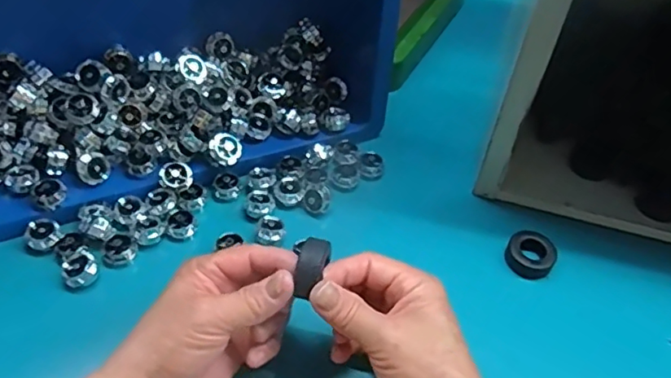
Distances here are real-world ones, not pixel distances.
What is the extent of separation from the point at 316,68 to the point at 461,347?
12.90 inches

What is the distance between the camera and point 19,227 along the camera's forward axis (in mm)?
439

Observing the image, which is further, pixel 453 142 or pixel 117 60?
pixel 453 142

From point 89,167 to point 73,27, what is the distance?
134 millimetres

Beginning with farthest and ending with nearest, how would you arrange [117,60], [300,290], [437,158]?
[437,158] → [117,60] → [300,290]

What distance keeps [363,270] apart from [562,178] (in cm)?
26.8

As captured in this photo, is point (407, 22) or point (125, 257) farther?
point (407, 22)

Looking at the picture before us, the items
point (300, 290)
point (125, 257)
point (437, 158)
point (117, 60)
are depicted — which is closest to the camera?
point (300, 290)

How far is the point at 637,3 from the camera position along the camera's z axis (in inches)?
22.04

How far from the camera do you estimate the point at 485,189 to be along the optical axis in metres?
0.507

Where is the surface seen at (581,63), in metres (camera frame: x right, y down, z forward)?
(0.241, -0.123, 0.565)

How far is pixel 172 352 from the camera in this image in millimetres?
317

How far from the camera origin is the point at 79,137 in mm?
465

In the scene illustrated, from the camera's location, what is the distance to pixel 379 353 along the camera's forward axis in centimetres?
31.9

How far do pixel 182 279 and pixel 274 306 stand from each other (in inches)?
2.44

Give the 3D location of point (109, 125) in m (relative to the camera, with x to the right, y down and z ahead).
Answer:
(-0.182, -0.052, 0.464)

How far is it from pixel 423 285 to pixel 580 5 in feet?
1.233

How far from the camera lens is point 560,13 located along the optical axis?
15.01 inches

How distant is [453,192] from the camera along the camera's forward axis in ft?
1.724

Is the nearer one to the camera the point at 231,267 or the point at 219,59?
the point at 231,267

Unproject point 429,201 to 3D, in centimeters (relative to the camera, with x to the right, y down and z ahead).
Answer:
(8.4, 1.1, 51.7)

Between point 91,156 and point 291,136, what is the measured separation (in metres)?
0.168

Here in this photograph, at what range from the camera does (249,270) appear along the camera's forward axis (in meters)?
0.350
